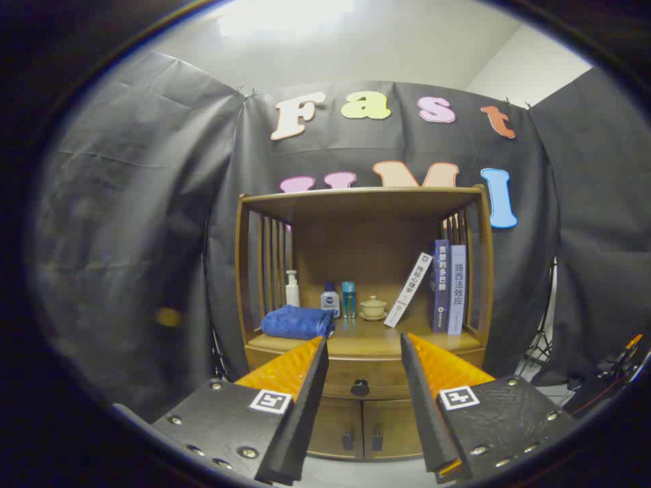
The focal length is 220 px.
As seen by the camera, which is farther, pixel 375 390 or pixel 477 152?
pixel 477 152

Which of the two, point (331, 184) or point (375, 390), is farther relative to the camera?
point (331, 184)

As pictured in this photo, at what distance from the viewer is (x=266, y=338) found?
51.2 centimetres

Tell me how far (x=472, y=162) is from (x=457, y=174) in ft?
0.404

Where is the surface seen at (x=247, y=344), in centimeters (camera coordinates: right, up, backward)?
(-20.0, -26.9, -46.1)

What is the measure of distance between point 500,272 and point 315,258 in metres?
0.749

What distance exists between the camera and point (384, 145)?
815 mm

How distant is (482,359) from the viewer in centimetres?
32.1

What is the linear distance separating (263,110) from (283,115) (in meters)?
0.160

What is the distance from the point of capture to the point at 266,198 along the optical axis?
0.494m

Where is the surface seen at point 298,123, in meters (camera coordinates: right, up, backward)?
(-0.158, 0.665, -0.927)

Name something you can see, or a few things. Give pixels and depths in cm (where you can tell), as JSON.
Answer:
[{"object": "slim light blue bottle", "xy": [348, 299], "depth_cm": 67.2}, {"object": "wooden countertop", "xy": [367, 342], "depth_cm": 46.7}, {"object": "white pump bottle", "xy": [292, 288], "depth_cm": 70.4}, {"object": "folded blue towel", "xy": [297, 322], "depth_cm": 50.8}, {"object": "thin white book", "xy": [409, 289], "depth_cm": 54.9}, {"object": "brown wooden cabinet", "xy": [477, 271]}]

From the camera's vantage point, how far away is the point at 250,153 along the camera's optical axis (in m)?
0.928

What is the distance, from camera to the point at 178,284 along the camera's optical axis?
0.725m

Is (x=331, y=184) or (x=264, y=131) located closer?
(x=331, y=184)

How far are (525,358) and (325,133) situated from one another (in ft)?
5.839

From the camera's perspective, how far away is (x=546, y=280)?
645mm

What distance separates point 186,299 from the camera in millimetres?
763
